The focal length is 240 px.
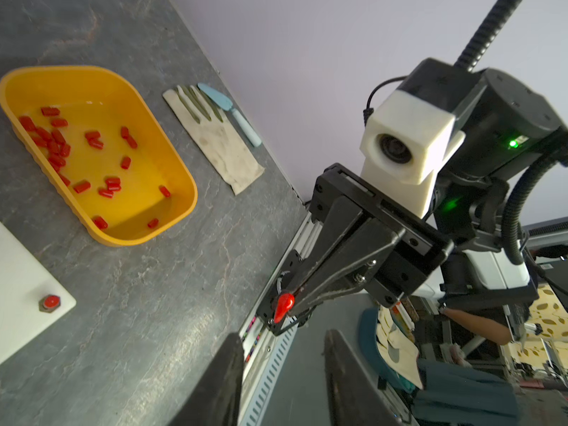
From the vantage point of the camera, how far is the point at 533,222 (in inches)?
22.68

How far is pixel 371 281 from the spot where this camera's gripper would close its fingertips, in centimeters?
9.7

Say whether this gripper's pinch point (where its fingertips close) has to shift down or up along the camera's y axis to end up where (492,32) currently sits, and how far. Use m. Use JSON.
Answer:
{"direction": "up", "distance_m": 0.131}

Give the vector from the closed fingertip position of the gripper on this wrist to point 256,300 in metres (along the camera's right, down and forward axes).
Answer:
(-0.057, 0.128, 0.421)

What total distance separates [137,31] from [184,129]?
0.212 metres

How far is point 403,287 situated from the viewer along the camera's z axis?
163 millimetres

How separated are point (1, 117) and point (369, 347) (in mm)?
884

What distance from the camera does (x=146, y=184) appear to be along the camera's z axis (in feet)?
1.354

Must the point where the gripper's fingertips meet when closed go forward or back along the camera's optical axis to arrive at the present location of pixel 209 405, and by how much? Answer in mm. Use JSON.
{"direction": "back", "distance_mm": 35}

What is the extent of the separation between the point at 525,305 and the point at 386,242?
0.356 metres

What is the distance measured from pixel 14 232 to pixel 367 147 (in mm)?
408

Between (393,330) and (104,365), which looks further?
(393,330)

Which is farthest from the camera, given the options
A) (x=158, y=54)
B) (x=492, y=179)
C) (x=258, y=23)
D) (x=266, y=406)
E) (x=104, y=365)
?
(x=258, y=23)

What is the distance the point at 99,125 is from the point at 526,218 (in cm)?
90.9

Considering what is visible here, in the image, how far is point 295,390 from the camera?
1.699 feet

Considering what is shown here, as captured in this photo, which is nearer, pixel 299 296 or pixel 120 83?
pixel 299 296

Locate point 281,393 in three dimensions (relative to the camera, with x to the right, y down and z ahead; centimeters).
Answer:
(-0.6, 34.2, 49.0)

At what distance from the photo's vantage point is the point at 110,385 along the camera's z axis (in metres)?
0.309

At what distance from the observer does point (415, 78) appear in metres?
0.097

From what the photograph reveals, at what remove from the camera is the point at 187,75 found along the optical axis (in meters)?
0.559

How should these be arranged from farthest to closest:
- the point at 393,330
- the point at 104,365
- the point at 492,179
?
the point at 393,330, the point at 104,365, the point at 492,179

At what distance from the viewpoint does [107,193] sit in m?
0.361

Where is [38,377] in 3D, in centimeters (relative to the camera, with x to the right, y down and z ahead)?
(-27.8, 17.4, 26.7)

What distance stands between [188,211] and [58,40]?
0.335 meters

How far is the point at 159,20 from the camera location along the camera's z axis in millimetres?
545

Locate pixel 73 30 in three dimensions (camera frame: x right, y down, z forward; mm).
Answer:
(-362, -293, 401)

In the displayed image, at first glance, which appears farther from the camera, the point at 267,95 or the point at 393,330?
the point at 393,330
